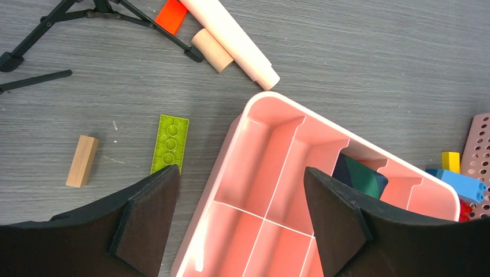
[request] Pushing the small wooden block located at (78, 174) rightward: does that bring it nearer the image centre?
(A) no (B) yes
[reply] (B) yes
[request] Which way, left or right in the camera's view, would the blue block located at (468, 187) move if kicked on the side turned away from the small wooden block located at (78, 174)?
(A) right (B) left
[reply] (B) left
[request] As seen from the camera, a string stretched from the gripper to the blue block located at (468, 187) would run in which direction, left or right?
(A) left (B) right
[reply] (B) right
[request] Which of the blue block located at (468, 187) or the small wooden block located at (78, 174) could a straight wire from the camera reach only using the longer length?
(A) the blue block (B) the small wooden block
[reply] (A) the blue block
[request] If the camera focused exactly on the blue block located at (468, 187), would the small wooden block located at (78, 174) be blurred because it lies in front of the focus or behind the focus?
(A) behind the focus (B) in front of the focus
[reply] (B) in front of the focus
